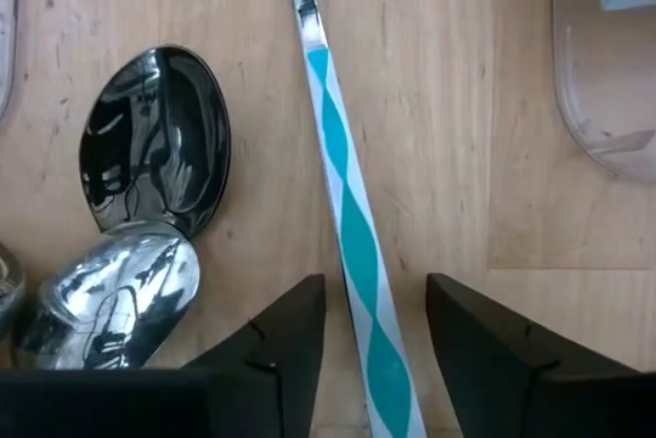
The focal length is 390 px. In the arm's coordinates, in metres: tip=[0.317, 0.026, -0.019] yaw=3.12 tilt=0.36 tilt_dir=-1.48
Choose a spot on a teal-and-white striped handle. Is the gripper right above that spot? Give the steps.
Teal-and-white striped handle: pixel (352, 231)
Going straight down, the gripper lands at: (373, 288)
Offset right in the image ≈ -0.005 m
Offset up in the image ≈ 0.016 m
Image right, in the arm's axes = (cos(yaw), sin(yaw)) = (cos(3.12), sin(3.12)) = (-1.000, 0.022)
Image up, in the arm's axes = (-sin(yaw), cos(yaw)) = (-0.022, -1.000)
Move = offset right * image right + offset up * image up = -0.005 * (-1.000, 0.022) + 0.016 * (-0.022, -1.000) = (0.005, -0.016) m
Target = tip + move = (0.317, 0.026) + (0.005, -0.016) = (0.322, 0.010) m
Distance to move = sqrt(0.005^2 + (-0.016)^2) = 0.017 m
Lined up (within 0.02 m)? 0.017 < 0.02, so yes
